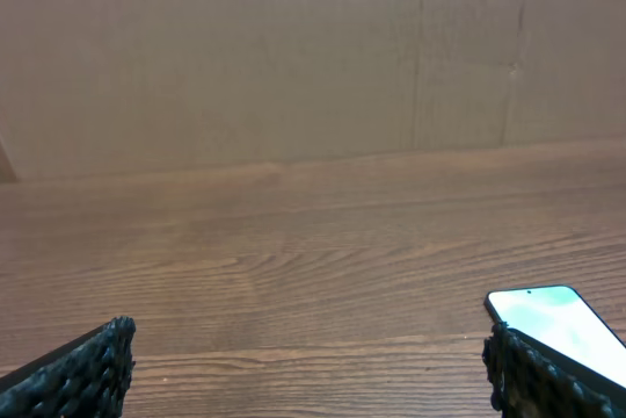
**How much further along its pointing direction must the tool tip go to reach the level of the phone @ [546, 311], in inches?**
6 inches

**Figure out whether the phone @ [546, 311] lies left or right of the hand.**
right

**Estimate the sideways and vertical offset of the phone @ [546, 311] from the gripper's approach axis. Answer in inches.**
right 7 inches, down 5 inches

